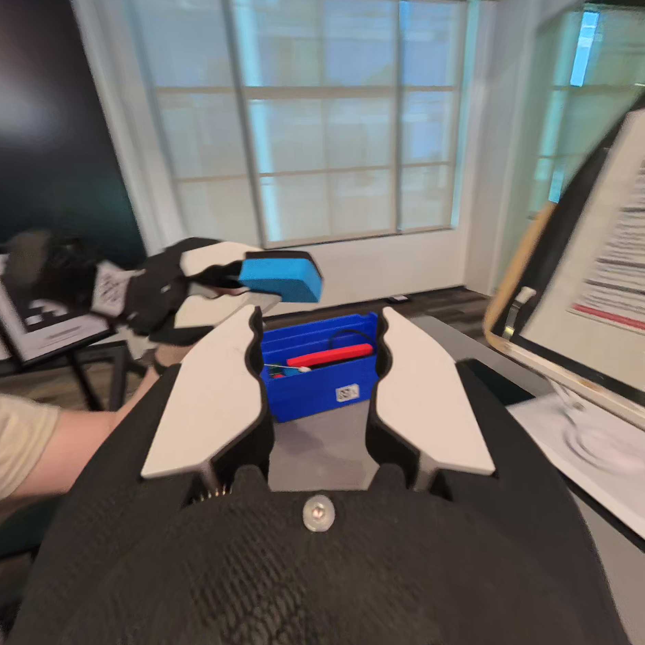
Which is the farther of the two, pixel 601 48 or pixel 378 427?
pixel 601 48

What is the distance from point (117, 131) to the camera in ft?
7.093

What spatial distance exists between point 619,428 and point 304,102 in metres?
3.108

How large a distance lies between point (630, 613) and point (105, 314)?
52.2cm

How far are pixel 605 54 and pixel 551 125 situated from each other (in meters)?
0.852

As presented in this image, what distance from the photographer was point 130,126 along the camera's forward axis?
2248 millimetres

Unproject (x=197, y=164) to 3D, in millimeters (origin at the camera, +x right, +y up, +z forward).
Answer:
(-1132, 1427, 2505)

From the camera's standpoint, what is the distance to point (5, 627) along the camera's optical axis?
0.355 metres

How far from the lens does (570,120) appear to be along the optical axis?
3204mm

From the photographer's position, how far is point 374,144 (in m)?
2.802

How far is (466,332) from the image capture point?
2357mm

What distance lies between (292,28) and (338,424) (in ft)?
10.696

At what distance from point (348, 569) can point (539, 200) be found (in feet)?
15.056

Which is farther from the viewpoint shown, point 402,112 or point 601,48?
point 601,48

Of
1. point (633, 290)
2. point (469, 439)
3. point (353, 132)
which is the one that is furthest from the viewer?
point (353, 132)

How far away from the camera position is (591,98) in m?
3.169

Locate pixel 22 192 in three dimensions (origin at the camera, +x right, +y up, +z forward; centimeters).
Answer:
(-119.0, 51.1, 109.7)

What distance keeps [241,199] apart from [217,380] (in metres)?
2.962

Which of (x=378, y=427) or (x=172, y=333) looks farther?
(x=172, y=333)

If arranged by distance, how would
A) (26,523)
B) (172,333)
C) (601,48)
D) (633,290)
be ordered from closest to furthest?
(172,333)
(633,290)
(26,523)
(601,48)

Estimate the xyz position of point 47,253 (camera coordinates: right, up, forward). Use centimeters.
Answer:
(-17.8, 4.4, 17.9)

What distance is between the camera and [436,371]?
88 millimetres

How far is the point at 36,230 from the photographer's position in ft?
0.589
